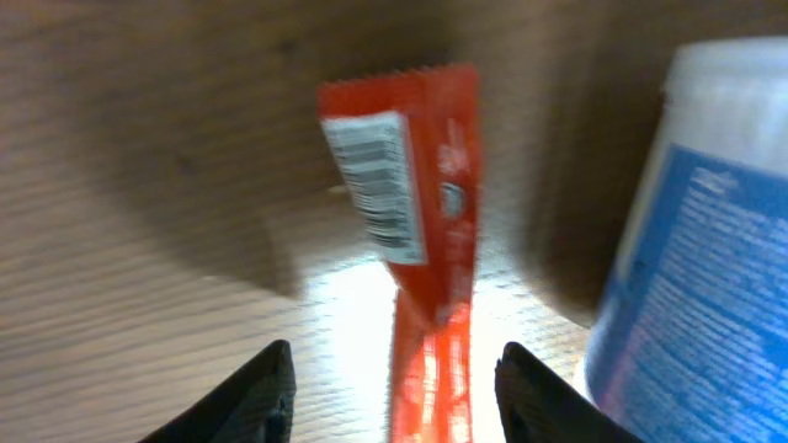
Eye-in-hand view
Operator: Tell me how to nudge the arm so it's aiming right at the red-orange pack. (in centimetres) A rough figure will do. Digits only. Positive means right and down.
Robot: 0, -6
